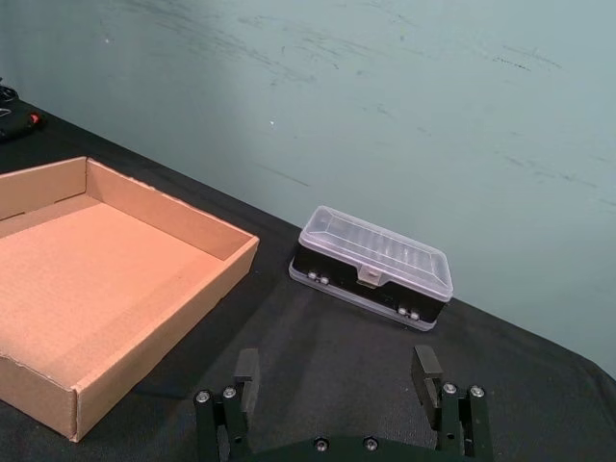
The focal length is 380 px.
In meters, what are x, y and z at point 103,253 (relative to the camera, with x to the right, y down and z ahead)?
(-0.174, 0.019, 0.322)

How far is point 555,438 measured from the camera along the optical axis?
1.017 feet

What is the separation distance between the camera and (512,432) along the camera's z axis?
300mm

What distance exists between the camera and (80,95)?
851 mm

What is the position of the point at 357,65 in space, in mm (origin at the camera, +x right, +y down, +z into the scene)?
(84, -278, 633)

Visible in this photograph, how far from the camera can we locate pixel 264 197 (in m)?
0.787

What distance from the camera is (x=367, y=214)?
72.5cm

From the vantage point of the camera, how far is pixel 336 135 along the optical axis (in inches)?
27.06

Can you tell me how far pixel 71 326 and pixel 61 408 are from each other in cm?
8.0

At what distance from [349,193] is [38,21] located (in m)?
0.773

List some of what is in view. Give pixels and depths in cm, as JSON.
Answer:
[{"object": "organiser case", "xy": [375, 268], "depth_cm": 35.2}]

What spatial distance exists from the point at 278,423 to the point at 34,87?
101.4 cm

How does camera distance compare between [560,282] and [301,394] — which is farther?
[560,282]

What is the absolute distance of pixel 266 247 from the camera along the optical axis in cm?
41.4

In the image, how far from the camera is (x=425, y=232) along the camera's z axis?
2.293ft

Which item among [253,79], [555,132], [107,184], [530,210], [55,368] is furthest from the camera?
[253,79]

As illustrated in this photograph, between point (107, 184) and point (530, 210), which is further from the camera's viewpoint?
point (530, 210)

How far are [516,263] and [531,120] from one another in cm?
24.4
